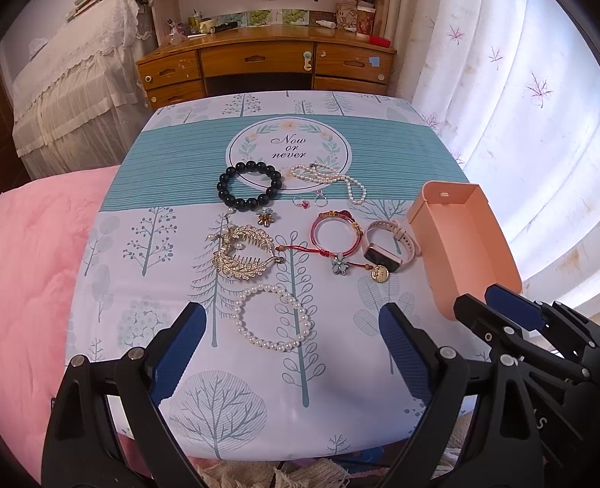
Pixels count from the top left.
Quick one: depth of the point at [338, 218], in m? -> 0.292
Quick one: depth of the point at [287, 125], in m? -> 0.399
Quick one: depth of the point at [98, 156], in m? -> 0.970
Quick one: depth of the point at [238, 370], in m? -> 0.200
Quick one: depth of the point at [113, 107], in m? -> 0.735
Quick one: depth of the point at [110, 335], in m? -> 0.200
